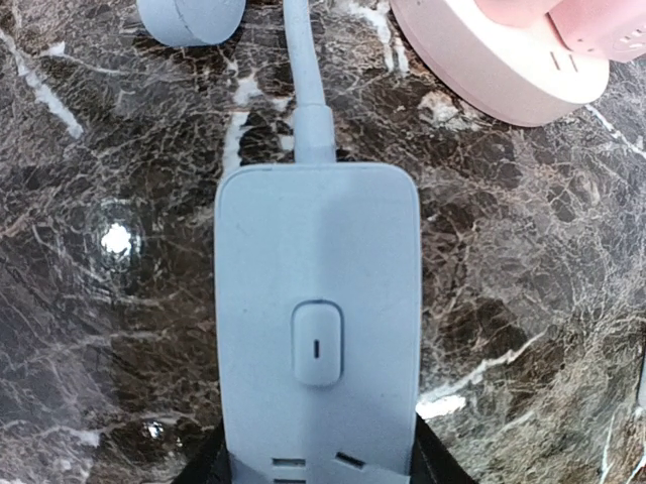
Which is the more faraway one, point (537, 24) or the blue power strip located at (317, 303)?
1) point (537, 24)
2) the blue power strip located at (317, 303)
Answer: 1
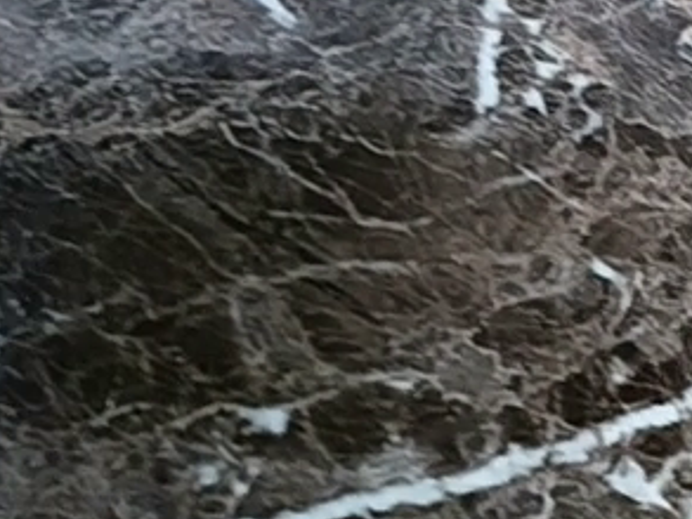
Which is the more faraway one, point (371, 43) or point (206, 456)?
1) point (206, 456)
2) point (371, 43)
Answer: 2
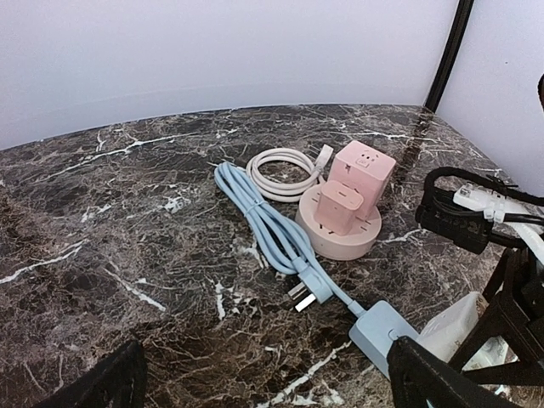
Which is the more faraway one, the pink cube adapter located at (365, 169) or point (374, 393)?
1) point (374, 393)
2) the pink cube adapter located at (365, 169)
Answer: 2
